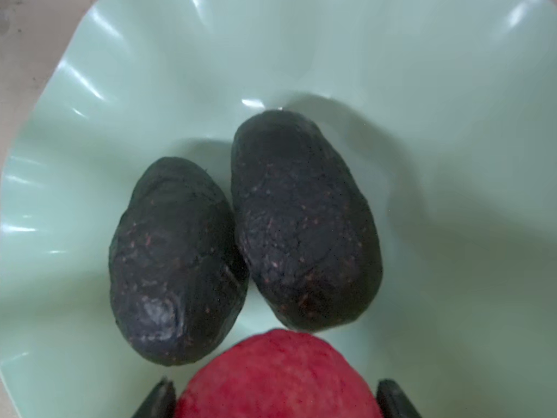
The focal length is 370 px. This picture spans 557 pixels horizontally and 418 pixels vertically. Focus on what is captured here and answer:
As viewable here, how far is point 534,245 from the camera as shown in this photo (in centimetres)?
11.4

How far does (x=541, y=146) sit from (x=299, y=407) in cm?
9.8

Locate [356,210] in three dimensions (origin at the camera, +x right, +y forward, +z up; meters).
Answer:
(0.028, 0.132, -0.001)

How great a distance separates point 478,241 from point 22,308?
18.5 centimetres

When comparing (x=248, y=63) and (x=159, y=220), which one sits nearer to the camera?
(x=159, y=220)

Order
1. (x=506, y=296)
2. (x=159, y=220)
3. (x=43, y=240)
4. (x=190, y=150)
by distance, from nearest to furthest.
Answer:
(x=506, y=296)
(x=159, y=220)
(x=43, y=240)
(x=190, y=150)

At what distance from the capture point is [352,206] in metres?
0.132

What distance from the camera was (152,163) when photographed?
0.631ft

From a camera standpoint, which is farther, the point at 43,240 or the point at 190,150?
the point at 190,150

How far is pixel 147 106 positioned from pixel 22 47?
166 millimetres

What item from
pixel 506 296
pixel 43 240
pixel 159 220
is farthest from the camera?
pixel 43 240

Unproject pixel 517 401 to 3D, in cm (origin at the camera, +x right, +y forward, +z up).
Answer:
(6.5, 10.1, -4.9)

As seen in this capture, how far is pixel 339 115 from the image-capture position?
0.180 metres

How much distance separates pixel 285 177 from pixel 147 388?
107mm

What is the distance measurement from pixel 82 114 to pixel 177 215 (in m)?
0.077

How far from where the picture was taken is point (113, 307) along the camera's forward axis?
140 mm

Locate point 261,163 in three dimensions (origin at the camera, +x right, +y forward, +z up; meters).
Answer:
(-0.006, 0.140, 0.016)

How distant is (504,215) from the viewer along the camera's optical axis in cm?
12.4

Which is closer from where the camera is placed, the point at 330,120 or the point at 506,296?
the point at 506,296

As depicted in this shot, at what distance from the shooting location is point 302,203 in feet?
0.428

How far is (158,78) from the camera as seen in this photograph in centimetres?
17.6

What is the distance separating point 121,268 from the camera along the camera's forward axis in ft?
0.451
